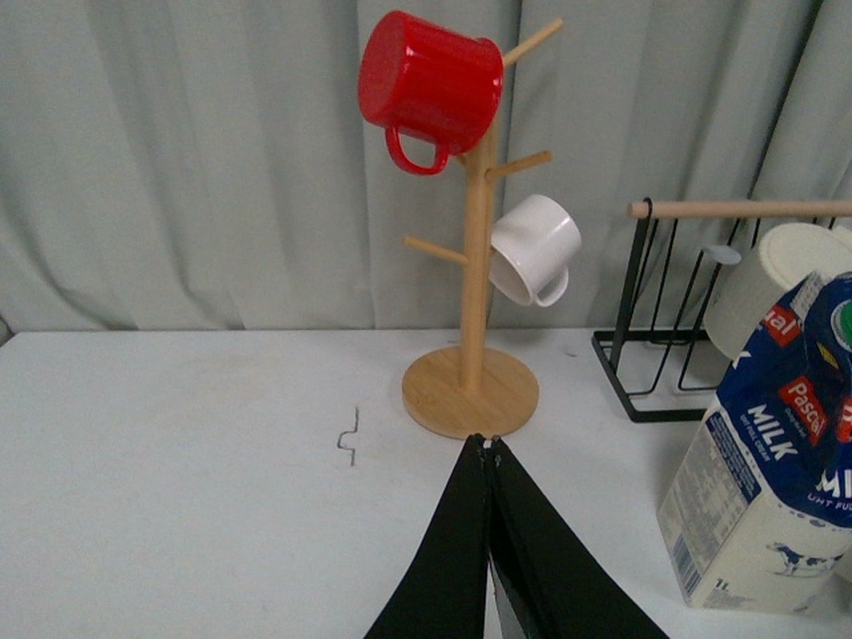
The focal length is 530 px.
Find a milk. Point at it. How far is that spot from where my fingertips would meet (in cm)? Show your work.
Where the fingertips would meet: at (472, 440), depth ≈ 10.2 cm
Milk: at (779, 469), depth ≈ 25.5 cm
Forward = object depth − fingertip depth = 25.5 − 10.2 = 15.3 cm
Right of the fingertips ≈ 16.3 cm
Down from the fingertips ≈ 4.7 cm
Straight-line distance = √(forward² + right² + down²) = √(15.3² + 16.3² + 4.7²) = 22.8 cm
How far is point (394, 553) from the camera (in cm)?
35.6
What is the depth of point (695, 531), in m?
0.32
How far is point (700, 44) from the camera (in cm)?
41.9
